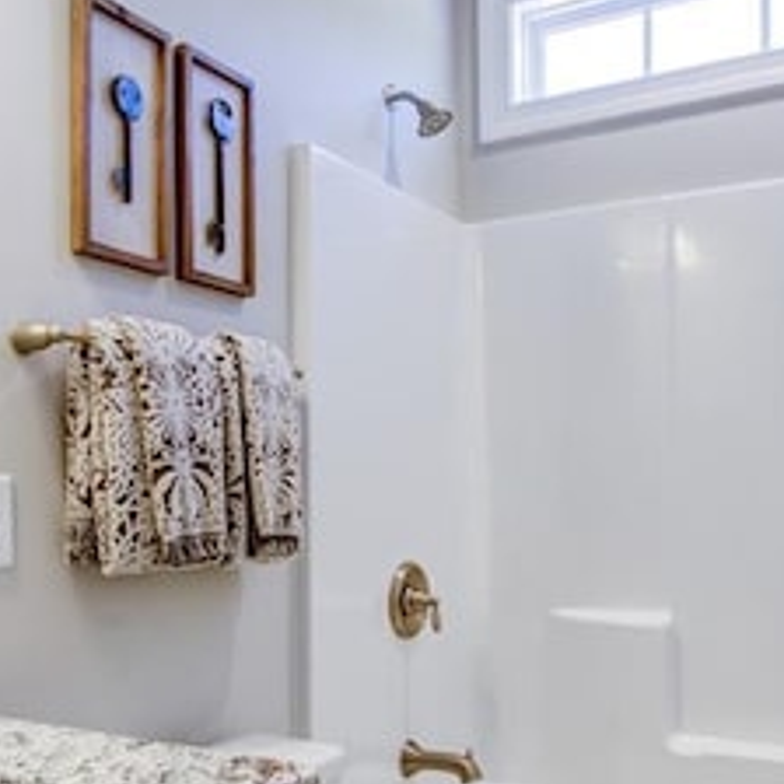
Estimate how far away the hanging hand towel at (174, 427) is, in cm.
148.7
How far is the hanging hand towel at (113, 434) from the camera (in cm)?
141.8
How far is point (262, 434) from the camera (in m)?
1.656
